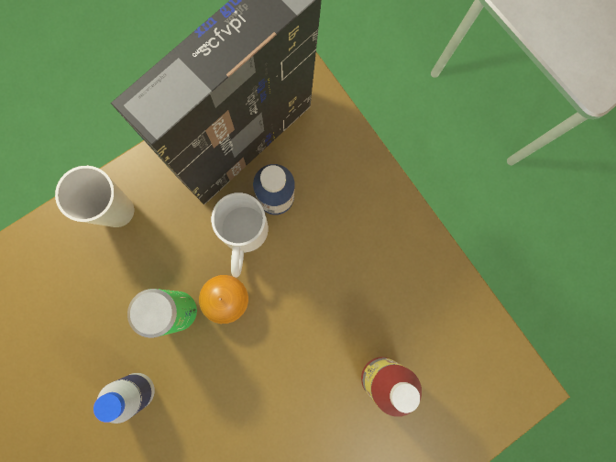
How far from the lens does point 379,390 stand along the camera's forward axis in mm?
583

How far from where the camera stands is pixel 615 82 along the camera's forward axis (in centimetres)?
121.4

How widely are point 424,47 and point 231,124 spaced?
1338 millimetres

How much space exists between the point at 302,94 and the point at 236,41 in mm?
212

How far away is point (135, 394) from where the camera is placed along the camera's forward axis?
60.5cm

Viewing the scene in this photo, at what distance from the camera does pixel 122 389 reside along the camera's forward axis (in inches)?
23.53

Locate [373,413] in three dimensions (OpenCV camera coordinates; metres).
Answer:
(0.088, 0.244, 0.686)

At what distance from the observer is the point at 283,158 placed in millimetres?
730

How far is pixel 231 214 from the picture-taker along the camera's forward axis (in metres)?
0.712

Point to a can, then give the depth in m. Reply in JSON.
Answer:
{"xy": [160, 312], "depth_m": 0.563}

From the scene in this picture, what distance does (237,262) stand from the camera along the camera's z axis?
25.06 inches

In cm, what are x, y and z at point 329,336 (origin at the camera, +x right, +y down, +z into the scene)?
(2.9, 14.4, 69.8)

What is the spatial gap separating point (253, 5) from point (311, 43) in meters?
0.097

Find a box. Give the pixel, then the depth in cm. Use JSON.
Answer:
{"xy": [226, 90], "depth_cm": 47.5}

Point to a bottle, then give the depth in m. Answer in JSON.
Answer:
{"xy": [274, 189], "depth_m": 0.610}

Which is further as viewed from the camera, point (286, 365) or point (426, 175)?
point (426, 175)

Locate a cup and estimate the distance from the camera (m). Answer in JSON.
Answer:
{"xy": [93, 197], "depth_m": 0.678}

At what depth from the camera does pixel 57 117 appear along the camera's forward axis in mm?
1625

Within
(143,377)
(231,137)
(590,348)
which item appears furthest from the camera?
(590,348)

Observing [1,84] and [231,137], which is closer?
[231,137]

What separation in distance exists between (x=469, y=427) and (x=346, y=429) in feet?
0.548
